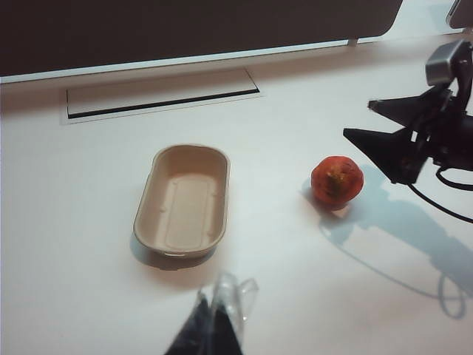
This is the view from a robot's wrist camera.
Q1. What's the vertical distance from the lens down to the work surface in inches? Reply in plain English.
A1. It's 15.9 in up.

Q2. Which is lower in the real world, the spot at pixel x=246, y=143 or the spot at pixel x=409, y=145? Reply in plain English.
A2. The spot at pixel x=246, y=143 is lower.

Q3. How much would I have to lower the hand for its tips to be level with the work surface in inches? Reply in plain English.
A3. The drop is 12.1 in.

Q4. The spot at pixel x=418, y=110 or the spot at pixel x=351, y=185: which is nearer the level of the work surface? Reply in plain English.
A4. The spot at pixel x=351, y=185 is lower.

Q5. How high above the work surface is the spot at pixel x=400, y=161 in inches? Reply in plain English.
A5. It's 6.2 in up.

